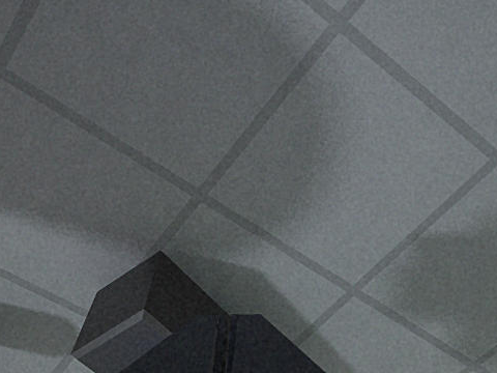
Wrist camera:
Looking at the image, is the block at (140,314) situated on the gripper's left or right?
I'd say left.
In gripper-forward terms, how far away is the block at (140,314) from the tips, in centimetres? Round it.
Looks like 2 centimetres.
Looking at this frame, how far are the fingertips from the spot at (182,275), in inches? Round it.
I'd put it at 2 inches.
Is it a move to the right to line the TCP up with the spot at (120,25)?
no
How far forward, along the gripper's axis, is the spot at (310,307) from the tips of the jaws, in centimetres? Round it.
5 centimetres or so.
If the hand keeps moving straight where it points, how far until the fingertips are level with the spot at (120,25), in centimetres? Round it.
About 5 centimetres, forward only.
